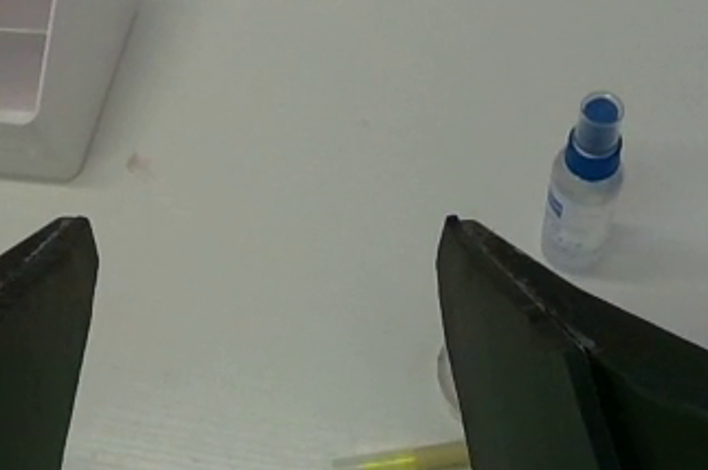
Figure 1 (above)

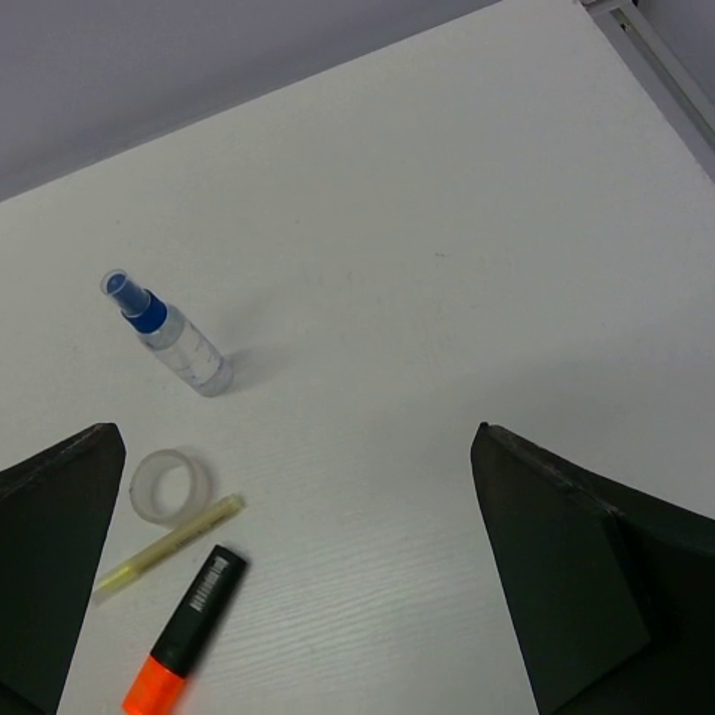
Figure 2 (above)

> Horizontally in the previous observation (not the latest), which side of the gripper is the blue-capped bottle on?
right
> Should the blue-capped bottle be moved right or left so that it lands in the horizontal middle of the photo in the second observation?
right
